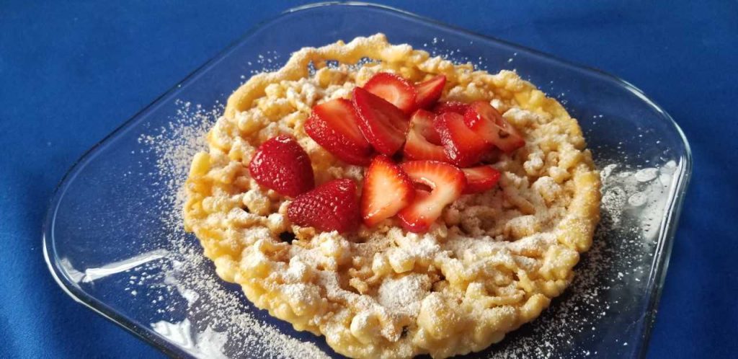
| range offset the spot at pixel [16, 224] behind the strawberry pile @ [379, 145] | 7.0 cm |
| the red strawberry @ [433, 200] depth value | 44.7 cm |
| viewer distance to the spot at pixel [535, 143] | 48.7 cm |
